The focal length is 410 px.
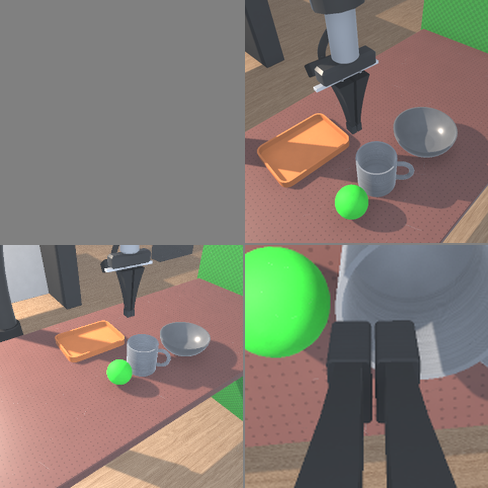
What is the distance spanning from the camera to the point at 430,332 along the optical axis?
0.244 meters

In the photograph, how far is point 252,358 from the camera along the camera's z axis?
1.044 feet

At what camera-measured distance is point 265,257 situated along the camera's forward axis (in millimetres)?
222

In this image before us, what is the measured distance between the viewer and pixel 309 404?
0.350 meters

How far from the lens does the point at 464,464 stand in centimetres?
141.3
